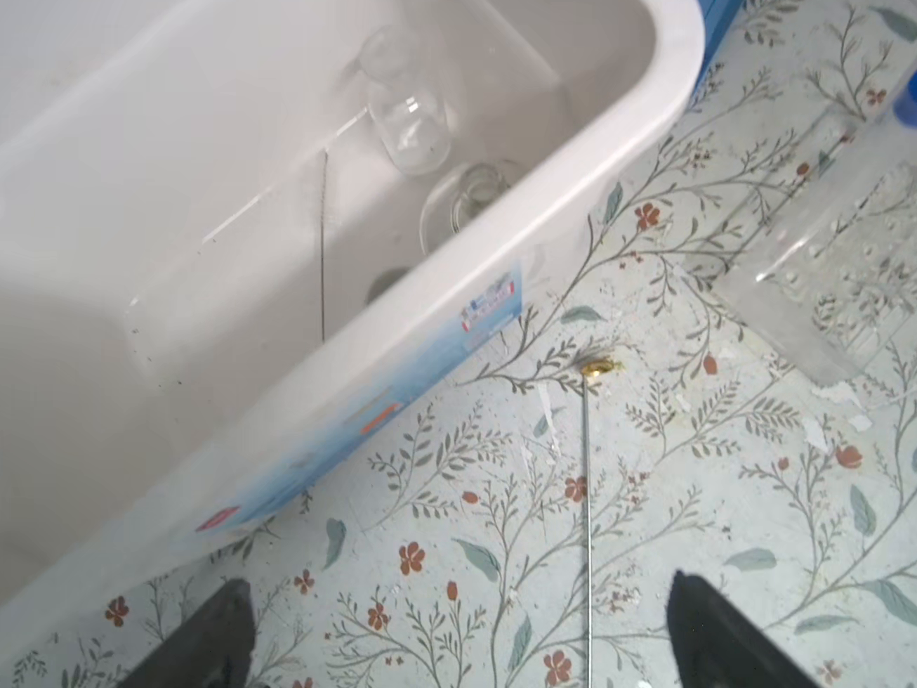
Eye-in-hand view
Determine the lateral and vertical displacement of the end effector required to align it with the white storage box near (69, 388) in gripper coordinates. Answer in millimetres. The alignment correction needed for the white storage box near (69, 388) in gripper coordinates is 223 millimetres left and 60 millimetres down.
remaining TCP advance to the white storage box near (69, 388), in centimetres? 17.2 centimetres.
